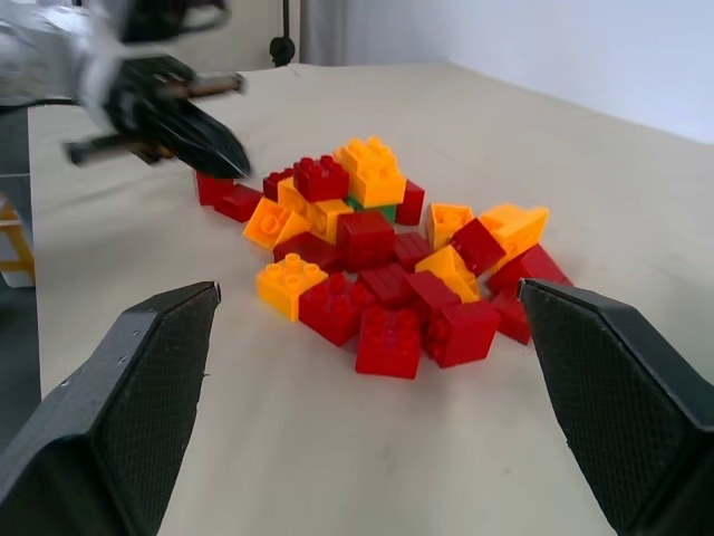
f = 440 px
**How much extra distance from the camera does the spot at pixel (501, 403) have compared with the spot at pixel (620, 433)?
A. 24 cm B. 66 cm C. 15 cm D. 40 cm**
C

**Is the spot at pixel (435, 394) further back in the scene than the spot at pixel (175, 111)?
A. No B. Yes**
A

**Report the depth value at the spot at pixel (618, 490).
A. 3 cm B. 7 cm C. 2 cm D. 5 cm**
B

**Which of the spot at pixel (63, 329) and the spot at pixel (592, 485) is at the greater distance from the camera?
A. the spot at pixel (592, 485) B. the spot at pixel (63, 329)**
B

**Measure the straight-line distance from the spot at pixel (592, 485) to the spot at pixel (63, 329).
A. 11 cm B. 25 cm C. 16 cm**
B

